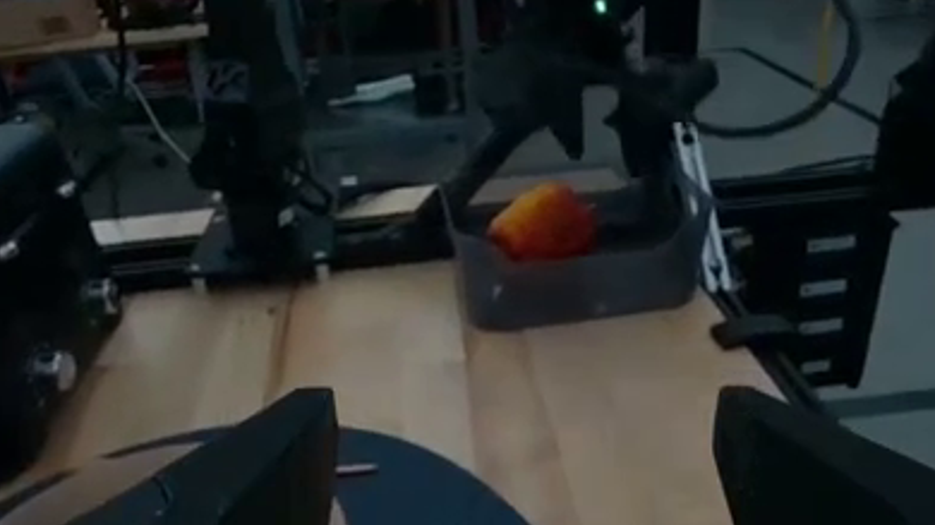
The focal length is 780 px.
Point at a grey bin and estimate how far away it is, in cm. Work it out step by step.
Pixel: (624, 281)
Opposite edges: (459, 274), (703, 242)
Apparent size = √((703 - 459)² + (274 - 242)²) = 246 px
Physical size ≈ 18.6 cm
Depth = focal length × physical size / apparent size = 780 × 18.6 / 246 = 59.0 cm
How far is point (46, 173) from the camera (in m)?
0.554
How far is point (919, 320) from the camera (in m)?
2.042
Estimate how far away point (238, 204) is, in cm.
67.8
